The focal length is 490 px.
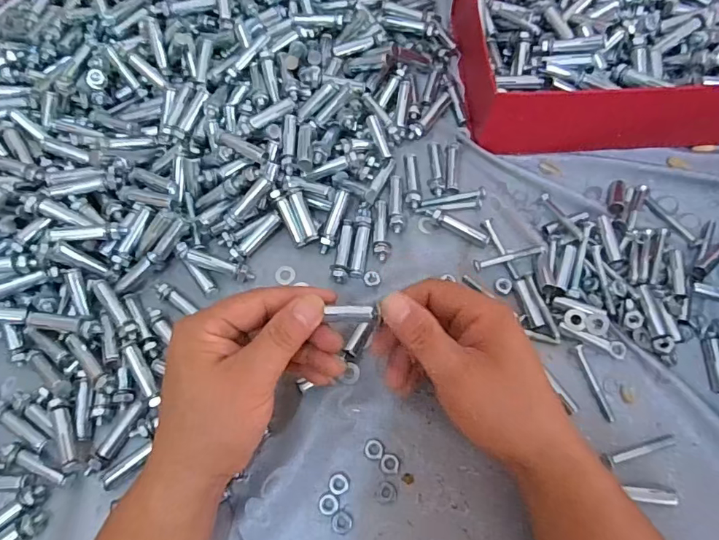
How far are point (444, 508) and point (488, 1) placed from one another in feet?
1.400

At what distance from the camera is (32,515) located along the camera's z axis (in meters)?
0.321

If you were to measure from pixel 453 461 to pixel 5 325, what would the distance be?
0.346 meters

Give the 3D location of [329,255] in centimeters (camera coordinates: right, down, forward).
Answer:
(-2.4, -1.2, 40.0)

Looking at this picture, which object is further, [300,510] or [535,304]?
[535,304]

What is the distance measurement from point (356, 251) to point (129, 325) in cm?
18.0

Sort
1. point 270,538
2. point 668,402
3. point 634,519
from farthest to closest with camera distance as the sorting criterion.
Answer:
point 668,402
point 270,538
point 634,519

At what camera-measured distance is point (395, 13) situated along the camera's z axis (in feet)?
1.562

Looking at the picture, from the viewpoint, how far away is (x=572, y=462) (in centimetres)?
26.4

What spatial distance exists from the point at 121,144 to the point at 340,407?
302mm

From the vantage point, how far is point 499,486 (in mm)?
329

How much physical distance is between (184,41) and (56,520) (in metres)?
0.401

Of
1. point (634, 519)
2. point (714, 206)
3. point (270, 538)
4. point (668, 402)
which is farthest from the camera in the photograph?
point (714, 206)

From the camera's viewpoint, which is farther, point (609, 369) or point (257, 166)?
point (257, 166)

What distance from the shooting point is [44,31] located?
0.439 meters

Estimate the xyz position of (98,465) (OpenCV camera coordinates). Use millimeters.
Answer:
(-178, 134, 331)

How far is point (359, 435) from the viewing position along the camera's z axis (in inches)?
13.54

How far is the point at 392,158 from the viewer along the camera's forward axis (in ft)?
1.426

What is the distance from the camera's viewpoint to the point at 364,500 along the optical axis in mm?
329

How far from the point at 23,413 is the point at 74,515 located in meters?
0.081

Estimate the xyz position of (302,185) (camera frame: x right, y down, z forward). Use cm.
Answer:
(-4.6, -6.8, 39.3)

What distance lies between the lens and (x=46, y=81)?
0.422 metres
